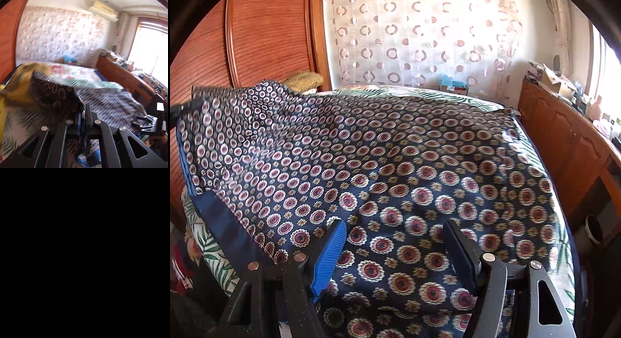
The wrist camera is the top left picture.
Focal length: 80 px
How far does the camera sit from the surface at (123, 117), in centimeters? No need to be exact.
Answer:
29 cm from the camera.
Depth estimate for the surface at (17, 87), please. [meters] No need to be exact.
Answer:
0.21 m or so.
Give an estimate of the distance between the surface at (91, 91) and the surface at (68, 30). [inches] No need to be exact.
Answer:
Estimated: 74 in.
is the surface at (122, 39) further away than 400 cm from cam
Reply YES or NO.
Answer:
NO
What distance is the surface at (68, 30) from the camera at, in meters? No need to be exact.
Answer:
Depth: 1.62 m.
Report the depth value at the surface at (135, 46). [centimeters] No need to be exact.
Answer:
About 158 cm.
